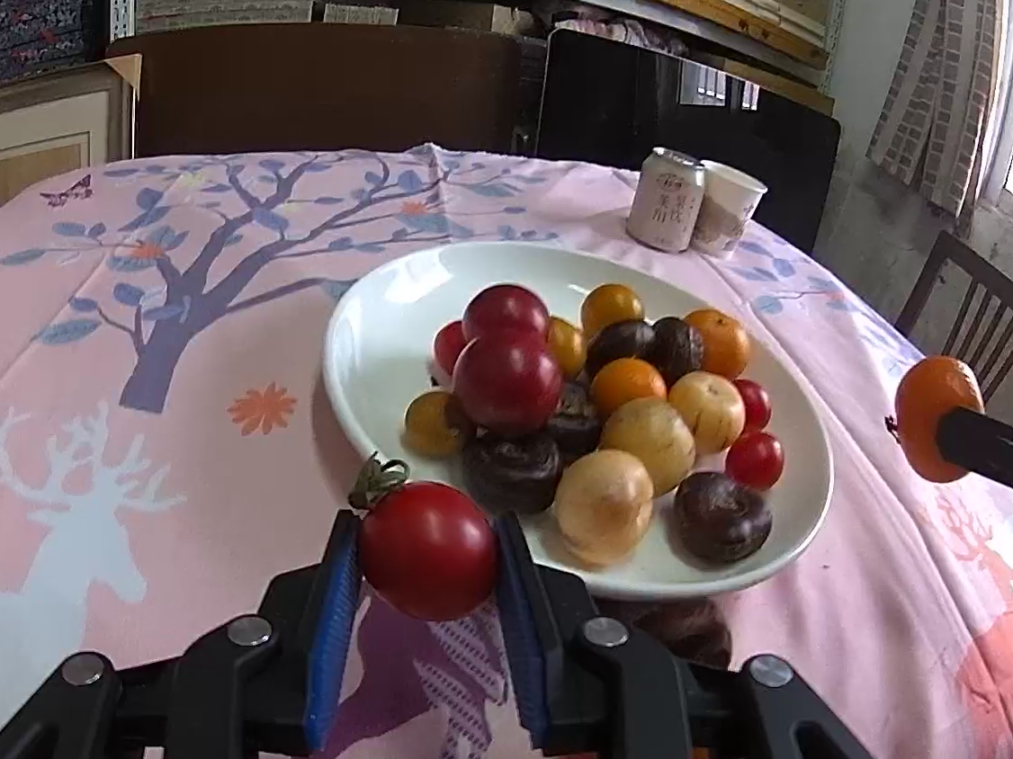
Report the point-to-point distance between the red tomato seen at x=429, y=549 and the drink can seen at x=666, y=200.
approx. 464 millimetres

Report the point-to-point distance between the white plate seen at x=371, y=348 and the paper cup seen at x=727, y=205.
approx. 403 millimetres

Let's figure out how wide the red tomato is.
approx. 28 millimetres

